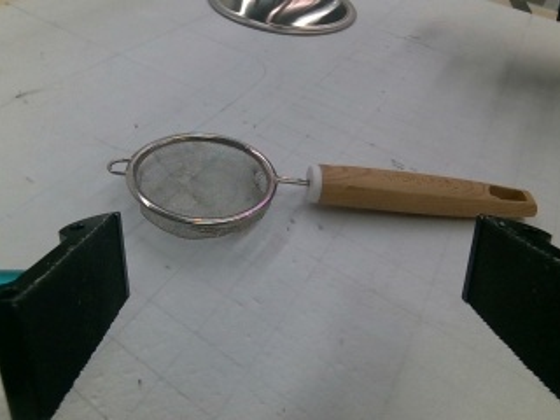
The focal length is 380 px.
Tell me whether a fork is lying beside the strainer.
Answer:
No, there's no fork.
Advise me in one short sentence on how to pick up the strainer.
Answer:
Grip it by its handle and avoid pressing on the fine mesh.
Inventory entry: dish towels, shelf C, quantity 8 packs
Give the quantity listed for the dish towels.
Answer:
8 packs
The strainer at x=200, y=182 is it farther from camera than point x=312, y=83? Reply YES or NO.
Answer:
NO
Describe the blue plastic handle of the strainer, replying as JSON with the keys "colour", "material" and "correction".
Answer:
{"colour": "light brown", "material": "wood or wood-look", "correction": "The handle is not blue plastic; it is light brown with a wood look."}
